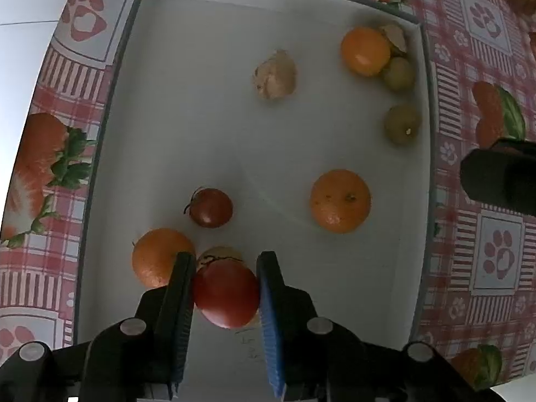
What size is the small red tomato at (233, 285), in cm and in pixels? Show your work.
True size ≈ 2.2 cm
Edges: (204, 315), (250, 270)
Apparent size = √((250 − 204)² + (315 − 270)²) = 64 px
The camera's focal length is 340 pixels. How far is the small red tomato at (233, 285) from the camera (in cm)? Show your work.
Depth = focal length × true size / apparent size = 340 × 2.2 / 64 = 11.7 cm
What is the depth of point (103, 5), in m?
0.215
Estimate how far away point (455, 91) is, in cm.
23.1
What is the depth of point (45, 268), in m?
0.193
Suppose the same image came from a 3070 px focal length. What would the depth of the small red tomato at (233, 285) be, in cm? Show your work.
Depth = focal length × true size / apparent size = 3070 × 2.2 / 64 = 105.5 cm
